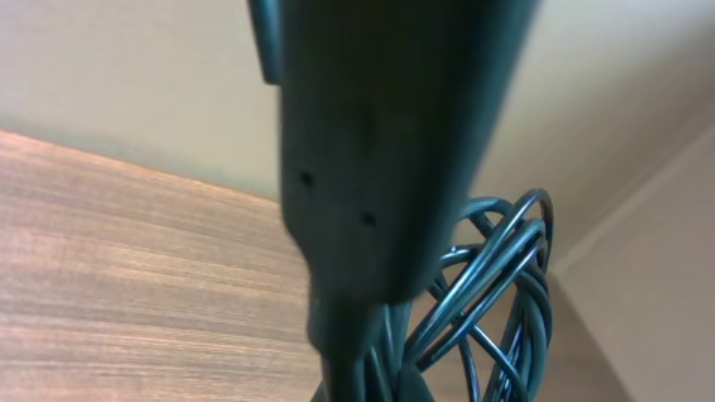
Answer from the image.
Q: camera to the point at (284, 257) distance pls
Answer in metres. Digits only.
A: 0.628
Q: Depth check: is the point at (168, 260) in front of the point at (670, 393) from the camera's point of view?
A: yes
Q: Range to the point at (36, 264)? Answer in metres. Digits only.
A: 0.453
Q: The point at (41, 224) and the point at (53, 335): which is further from the camera?
A: point at (41, 224)
Q: distance the point at (168, 260) and the point at (36, 264)
Answer in metres. Digits only.
A: 0.120
Q: From this vantage point, how far off is the point at (703, 87)? Answer in metres. Digits only.
A: 0.760
Q: Estimate the real-world distance between the point at (53, 335) and the point at (703, 87). Answer in metres. Digits only.
A: 0.934
